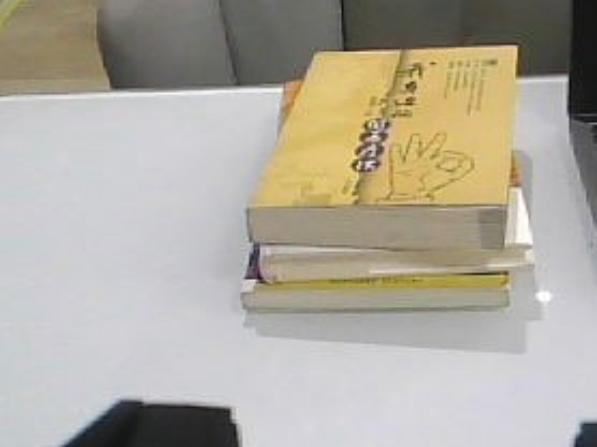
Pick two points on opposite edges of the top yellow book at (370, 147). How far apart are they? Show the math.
Physical span ~ 14.3 cm
Edge pixels: (275, 147), (510, 147)
Span in pixels = 510 - 275 = 235 px
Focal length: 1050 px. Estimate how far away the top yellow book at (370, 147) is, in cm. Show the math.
Depth = focal length * physical span / span in pixels = 1050 * 14.3 / 235 = 63.9 cm
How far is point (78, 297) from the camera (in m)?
0.628
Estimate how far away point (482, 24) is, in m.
1.078
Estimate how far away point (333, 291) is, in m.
0.603
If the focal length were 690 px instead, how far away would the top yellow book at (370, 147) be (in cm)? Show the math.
Depth = focal length * physical span / span in pixels = 690 * 14.3 / 235 = 42.0 cm
